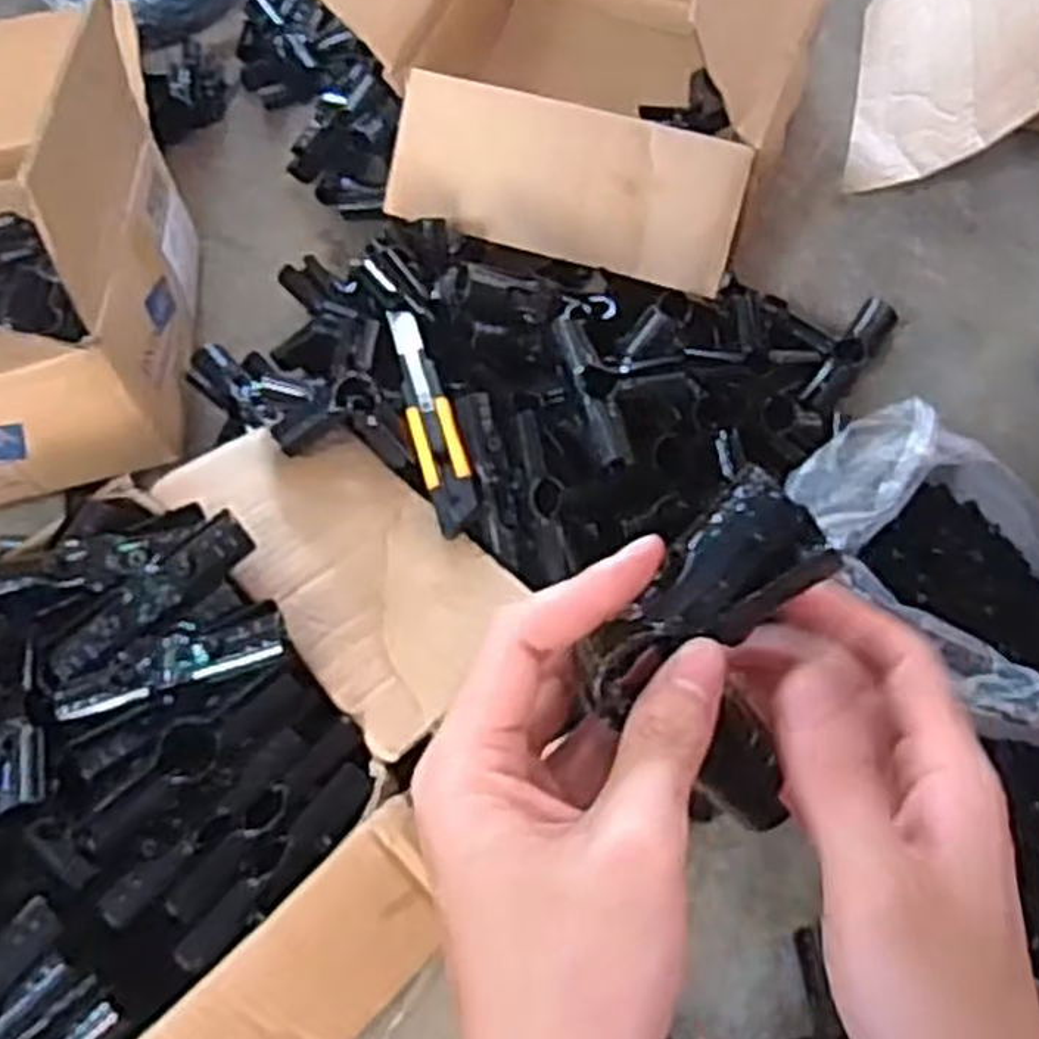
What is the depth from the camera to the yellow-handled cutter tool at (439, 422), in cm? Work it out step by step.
Edges: (394, 309), (467, 533)
Actual size parallel to the image plane ≈ 17.1 cm
Apparent size = √((467 − 394)² + (533 − 309)²) = 236 px
Focal length ≈ 1090 px
Distance from the camera = focal length × actual size / apparent size = 1090 × 17.1 / 236 = 79.0 cm
